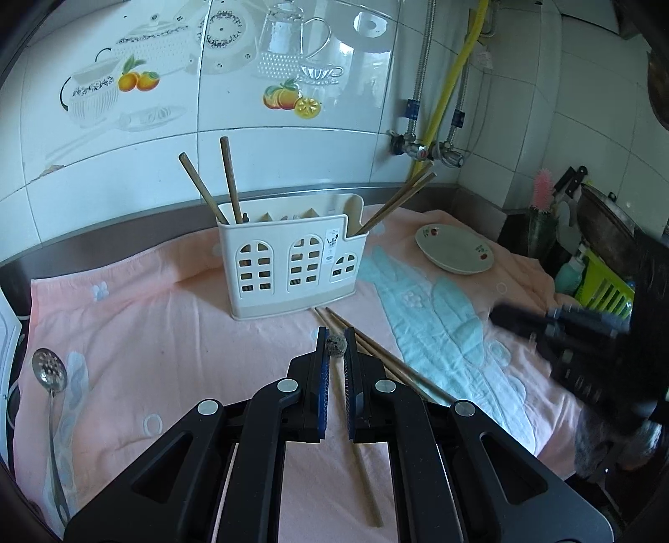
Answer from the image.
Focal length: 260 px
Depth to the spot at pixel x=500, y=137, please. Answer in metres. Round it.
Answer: 0.50 metres
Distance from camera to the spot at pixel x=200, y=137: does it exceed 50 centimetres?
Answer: Nope
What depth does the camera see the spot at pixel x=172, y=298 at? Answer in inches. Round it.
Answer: 13 inches
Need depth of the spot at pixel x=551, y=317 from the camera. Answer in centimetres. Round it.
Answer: 13 centimetres
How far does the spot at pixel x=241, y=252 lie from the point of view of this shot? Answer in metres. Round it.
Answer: 0.27 metres
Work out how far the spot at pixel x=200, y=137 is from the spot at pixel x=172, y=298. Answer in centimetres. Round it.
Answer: 24 centimetres
